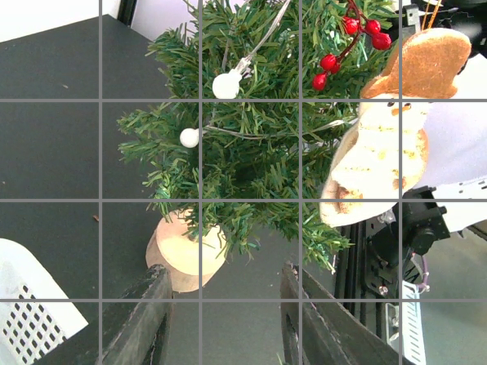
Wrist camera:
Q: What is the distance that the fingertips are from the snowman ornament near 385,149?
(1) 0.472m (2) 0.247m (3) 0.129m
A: (3) 0.129m
